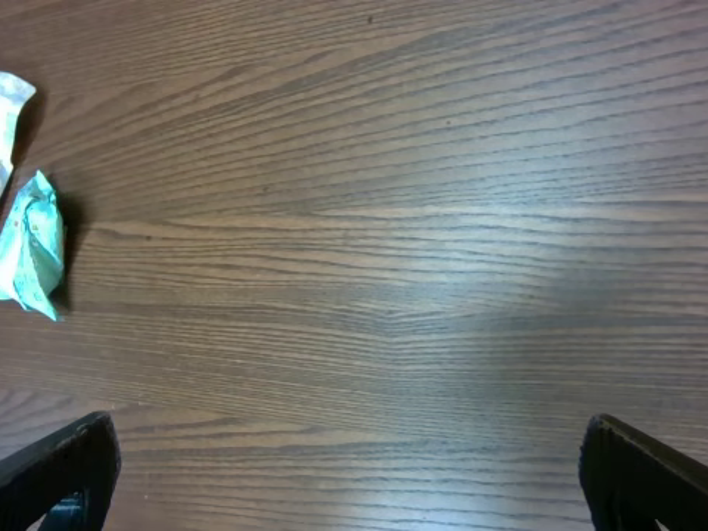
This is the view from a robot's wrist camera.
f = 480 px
(1) How far off is the green packet @ column 24, row 278 from whoever took this picture (metres)? Number only.
Solution: 0.419
(2) What size is the green packet @ column 24, row 278 along its longest edge (metres)? Number only.
Solution: 0.110
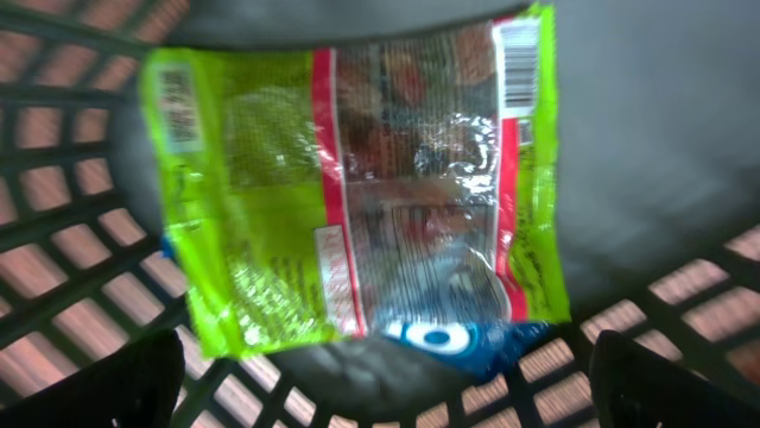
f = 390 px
(3) How far off is the green packet @ column 358, row 158 from whoever took this picture (metres)? Number only.
Solution: 0.171
